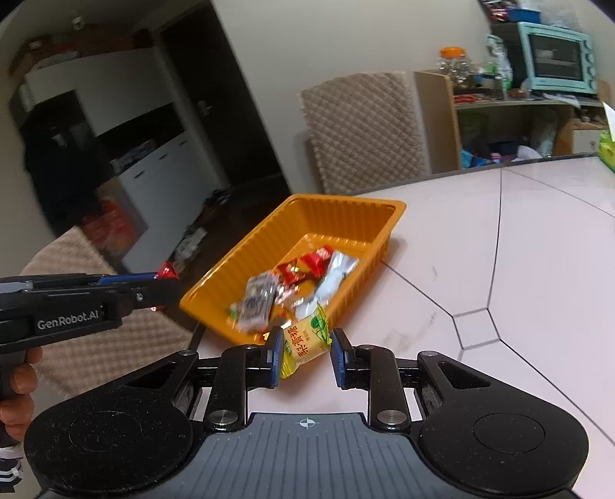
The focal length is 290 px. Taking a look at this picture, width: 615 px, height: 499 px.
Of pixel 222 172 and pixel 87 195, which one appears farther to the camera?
pixel 222 172

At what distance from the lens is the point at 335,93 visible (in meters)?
0.95

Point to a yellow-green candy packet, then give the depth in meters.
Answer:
(307, 337), 0.142 meters

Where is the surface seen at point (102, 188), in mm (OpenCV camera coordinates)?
(-1556, -587, 1710)

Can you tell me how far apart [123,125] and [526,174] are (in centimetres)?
258.5

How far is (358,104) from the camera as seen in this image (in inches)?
37.81

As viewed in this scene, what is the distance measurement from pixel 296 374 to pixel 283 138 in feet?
4.05

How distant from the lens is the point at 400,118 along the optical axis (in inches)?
37.78

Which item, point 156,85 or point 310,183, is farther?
point 156,85

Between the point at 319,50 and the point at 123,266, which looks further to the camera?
the point at 123,266

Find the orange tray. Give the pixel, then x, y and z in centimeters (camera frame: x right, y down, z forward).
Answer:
(346,215), at (5.9, -7.8, 43.7)

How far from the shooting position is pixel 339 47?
972 mm

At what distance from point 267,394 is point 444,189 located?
46.1 centimetres

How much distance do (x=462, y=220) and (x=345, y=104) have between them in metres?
0.79

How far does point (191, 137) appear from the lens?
265.6cm

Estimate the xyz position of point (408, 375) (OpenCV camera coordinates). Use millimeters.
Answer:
(34, 37, 88)

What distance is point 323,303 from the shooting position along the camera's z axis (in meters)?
0.35

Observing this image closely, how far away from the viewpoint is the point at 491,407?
5.3cm

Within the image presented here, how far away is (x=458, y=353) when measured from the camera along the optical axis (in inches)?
10.06
